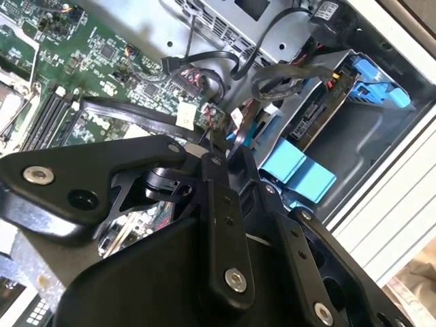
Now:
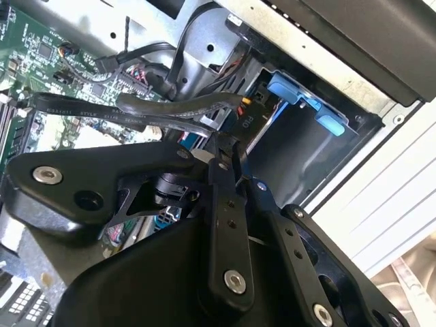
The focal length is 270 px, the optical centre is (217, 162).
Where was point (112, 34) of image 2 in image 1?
[169, 43]
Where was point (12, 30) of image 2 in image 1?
[80, 32]
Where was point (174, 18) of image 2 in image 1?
[256, 19]
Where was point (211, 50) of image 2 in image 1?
[282, 48]
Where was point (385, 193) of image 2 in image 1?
[392, 199]
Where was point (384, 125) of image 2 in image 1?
out of view
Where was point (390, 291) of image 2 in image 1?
hidden
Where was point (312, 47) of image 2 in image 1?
[397, 30]
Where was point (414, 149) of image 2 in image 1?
[415, 158]
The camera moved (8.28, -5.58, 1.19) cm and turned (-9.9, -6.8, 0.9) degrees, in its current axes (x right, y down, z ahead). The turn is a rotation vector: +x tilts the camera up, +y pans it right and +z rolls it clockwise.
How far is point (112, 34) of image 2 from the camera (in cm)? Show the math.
Same point in image 1: (169, 43)
Lens distortion: small
Without the rotation = (169, 43) rotated by (9.9, 6.8, -0.9) degrees = (196, -15)
Shift in x = 196 - 112 = 84 px
Pixels from centre = 196 - 217 = -21 px
Depth = (focal length · move right - pixels from centre · move ahead) / shift = (270 · 8.28 - (-21) · 1.19) / 84 = (2235.6 - (-24.99)) / 84 = 2260.59 / 84 = 26.9 cm
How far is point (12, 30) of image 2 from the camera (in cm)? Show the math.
Same point in image 1: (80, 32)
Lens distortion: small
Without the rotation = (80, 32) rotated by (9.9, 6.8, -0.9) degrees = (104, -20)
Shift in x = 104 - 12 = 92 px
Pixels from centre = 104 - 217 = -113 px
Depth = (focal length · move right - pixels from centre · move ahead) / shift = (270 · 8.28 - (-113) · 1.19) / 92 = (2235.6 - (-134.47)) / 92 = 2370.07 / 92 = 25.8 cm
